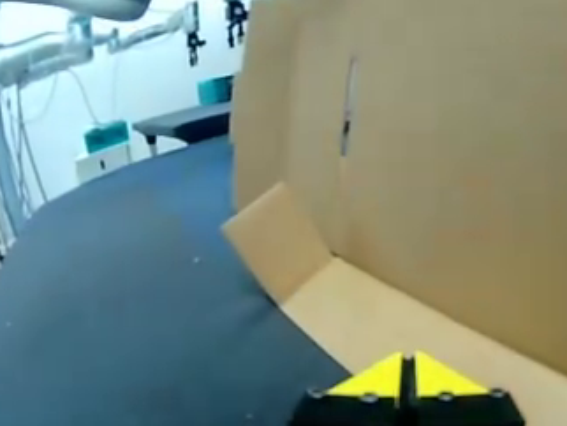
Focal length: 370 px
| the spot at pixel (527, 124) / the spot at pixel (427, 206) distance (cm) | 5 |
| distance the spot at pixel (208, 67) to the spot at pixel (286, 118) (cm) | 294 |
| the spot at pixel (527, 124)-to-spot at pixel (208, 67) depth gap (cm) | 276 |
